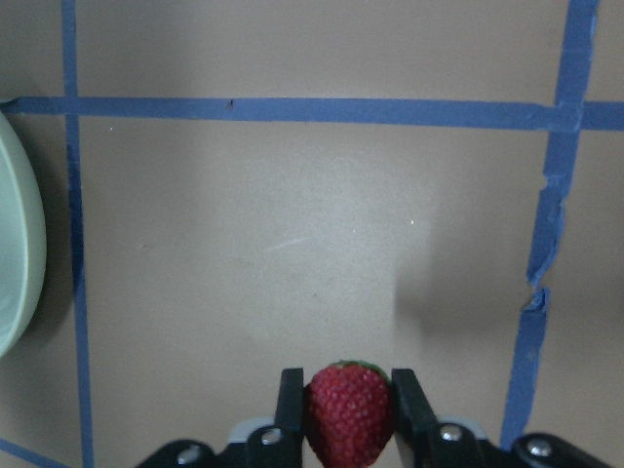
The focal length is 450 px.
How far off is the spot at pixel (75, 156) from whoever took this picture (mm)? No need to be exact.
~248 mm
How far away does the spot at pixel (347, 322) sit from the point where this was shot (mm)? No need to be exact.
~204 mm
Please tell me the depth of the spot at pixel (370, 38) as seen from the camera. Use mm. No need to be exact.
~181 mm
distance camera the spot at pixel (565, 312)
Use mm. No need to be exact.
~170 mm
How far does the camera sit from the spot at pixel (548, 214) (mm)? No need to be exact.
~167 mm
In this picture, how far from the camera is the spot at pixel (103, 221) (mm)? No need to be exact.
~248 mm
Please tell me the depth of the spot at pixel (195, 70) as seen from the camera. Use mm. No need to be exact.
~213 mm
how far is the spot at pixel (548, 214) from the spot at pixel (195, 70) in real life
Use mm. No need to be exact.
~165 mm
